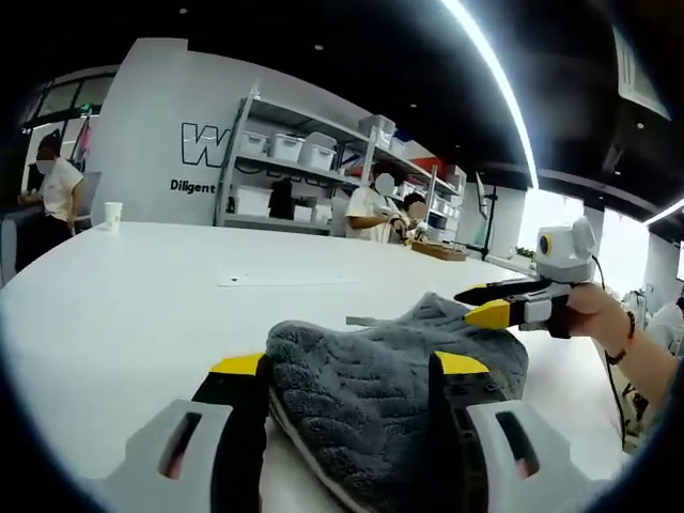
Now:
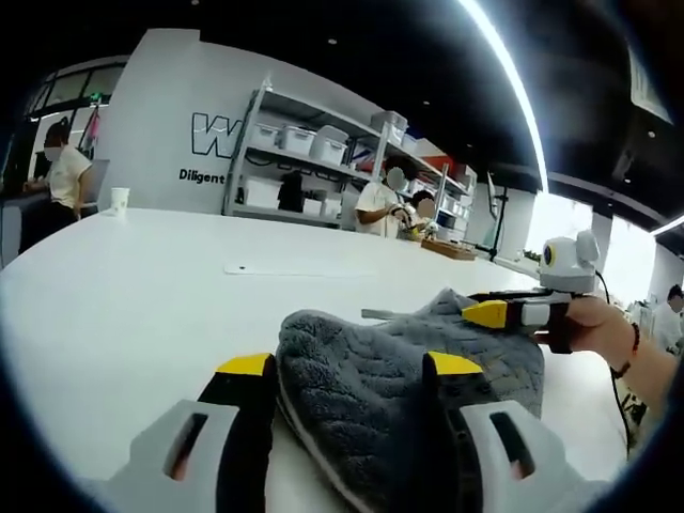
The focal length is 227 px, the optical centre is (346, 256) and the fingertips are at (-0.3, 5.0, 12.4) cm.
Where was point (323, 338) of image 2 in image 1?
[304, 346]
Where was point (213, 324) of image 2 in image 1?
[206, 333]
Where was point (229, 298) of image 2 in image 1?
[221, 309]
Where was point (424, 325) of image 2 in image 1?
[404, 330]
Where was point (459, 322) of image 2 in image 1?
[442, 325]
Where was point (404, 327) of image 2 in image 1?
[385, 333]
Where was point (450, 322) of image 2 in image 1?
[433, 325]
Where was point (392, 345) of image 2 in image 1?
[371, 351]
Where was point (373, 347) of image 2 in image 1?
[353, 353]
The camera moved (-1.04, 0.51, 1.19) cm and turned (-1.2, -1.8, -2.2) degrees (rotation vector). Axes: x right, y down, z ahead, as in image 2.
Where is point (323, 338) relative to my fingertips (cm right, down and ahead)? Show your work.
Same point in image 1: (304, 346)
Lens distortion: too large to triangulate
Depth by eye: about 11.1 cm
Right of the camera: about -1.2 cm
Down from the camera: about 4.3 cm
From the fingertips = (right, down, depth) - fingertips = (-1.2, 4.3, 11.1) - (-0.3, 5.0, 12.4) = (-0.9, -0.7, -1.3) cm
If I closed now, would that point be between the fingertips? yes
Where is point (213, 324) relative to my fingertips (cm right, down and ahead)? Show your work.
Same point in image 1: (206, 333)
Lens distortion: too large to triangulate
Depth by eye: about 17.7 cm
Right of the camera: about -12.4 cm
Down from the camera: about 6.3 cm
From the fingertips = (right, down, depth) - fingertips = (-12.4, 6.3, 17.7) - (-0.3, 5.0, 12.4) = (-12.1, 1.3, 5.3) cm
If I closed now, would that point be between the fingertips? no
